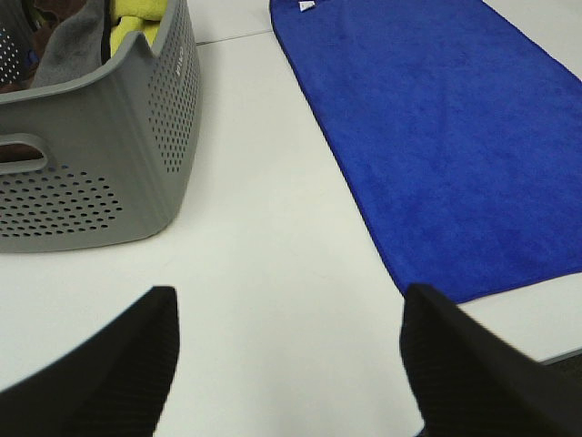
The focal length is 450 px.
Query: distance left right from fingers to the basket at (114, 131)?
Result: left: 5 inches
Query: How far to go forward till I'm level with the basket at (114, 131)?
Result: 10 inches
